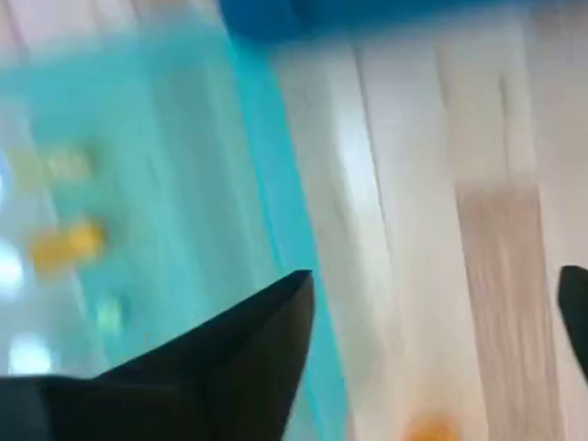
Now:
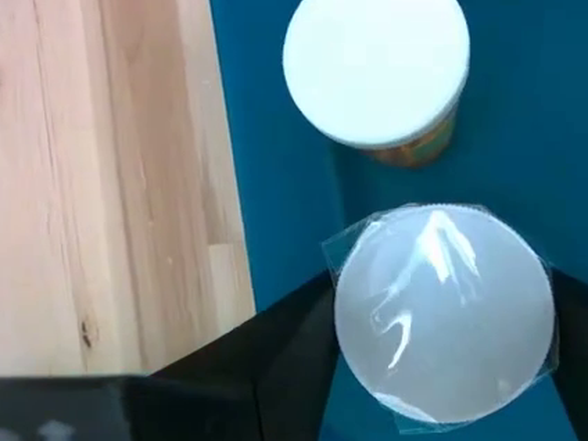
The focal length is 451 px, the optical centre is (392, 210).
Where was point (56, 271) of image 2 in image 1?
[78, 7]
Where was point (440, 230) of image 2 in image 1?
out of view
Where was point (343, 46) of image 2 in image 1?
out of view
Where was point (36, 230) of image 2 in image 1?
out of view
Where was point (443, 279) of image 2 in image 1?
out of view
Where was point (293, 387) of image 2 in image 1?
on the gripper
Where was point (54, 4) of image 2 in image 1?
out of view
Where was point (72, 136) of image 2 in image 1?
out of view
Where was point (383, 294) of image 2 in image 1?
out of view
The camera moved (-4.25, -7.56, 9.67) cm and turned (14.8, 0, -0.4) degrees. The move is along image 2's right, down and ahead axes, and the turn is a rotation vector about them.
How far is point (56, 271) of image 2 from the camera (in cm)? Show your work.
In image 1: (78, 7)
Lens distortion: small
Corrected for the turn = (78, 7) rotated by (-14.8, 0, 0.4) degrees = (103, 133)
Parallax in y = 133 - 271 = -138 px
Pixels from centre = 133 - 210 = -77 px
Depth = (focal length * move down - pixels from centre * move ahead) / parallax = (451 * (-7.56) - (-77) * 9.67) / (-138) = (-3409.56 - (-744.59)) / (-138) = -2664.97 / (-138) = 19.3 cm
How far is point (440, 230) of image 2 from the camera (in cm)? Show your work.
In image 1: out of view, so can't triangulate
Estimated depth: about 9.1 cm
